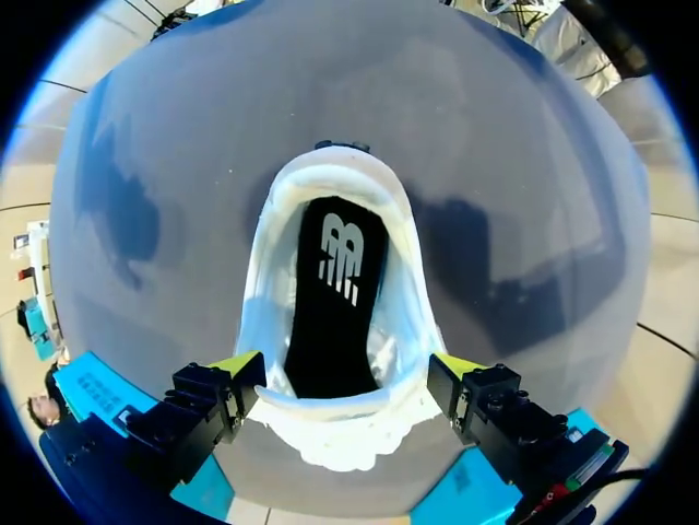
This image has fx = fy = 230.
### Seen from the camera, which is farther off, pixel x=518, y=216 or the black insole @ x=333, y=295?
Pixel x=518, y=216

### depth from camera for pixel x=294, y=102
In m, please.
0.169 meters

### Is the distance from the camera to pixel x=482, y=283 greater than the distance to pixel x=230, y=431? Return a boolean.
True

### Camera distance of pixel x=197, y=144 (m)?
0.175 meters

